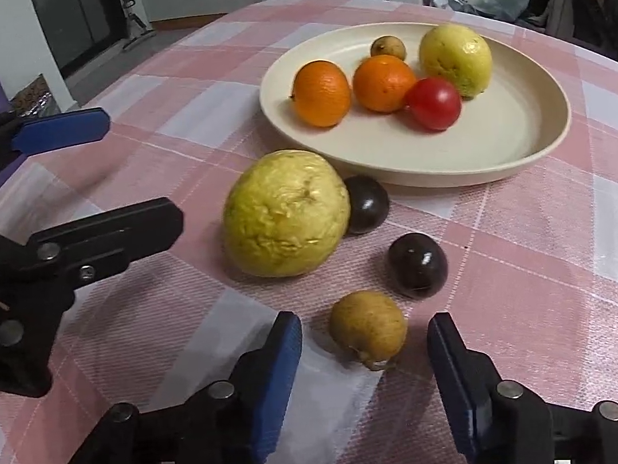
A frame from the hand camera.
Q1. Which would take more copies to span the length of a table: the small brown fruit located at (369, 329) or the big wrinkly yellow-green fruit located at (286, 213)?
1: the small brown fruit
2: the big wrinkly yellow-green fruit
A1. 1

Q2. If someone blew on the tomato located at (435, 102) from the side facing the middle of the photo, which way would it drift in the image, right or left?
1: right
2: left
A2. 1

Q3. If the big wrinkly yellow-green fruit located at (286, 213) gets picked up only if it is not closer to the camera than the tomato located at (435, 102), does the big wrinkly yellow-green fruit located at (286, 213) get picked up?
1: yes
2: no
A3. 2

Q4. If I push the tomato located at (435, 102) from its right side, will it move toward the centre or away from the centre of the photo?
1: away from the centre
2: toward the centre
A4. 2

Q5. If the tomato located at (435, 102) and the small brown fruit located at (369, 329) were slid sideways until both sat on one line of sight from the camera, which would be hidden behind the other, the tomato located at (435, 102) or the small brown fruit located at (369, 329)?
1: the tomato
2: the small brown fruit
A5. 1

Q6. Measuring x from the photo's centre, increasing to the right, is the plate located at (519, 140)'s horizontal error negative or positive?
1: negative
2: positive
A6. 2

